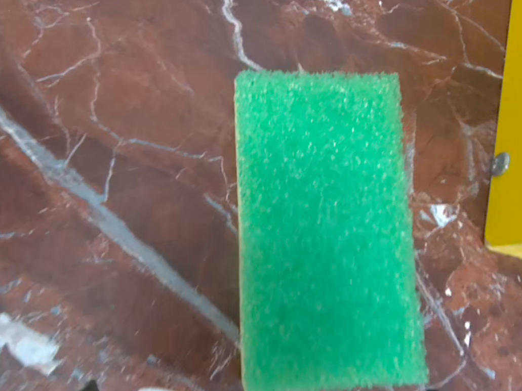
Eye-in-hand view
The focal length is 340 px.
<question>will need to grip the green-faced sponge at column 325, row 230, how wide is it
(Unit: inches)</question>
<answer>2.7 in.</answer>
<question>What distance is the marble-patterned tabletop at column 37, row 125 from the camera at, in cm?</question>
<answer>14.3 cm.</answer>
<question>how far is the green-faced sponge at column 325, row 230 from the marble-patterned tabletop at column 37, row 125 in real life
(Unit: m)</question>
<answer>0.126 m.</answer>
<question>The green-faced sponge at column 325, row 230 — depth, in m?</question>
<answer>0.129 m.</answer>
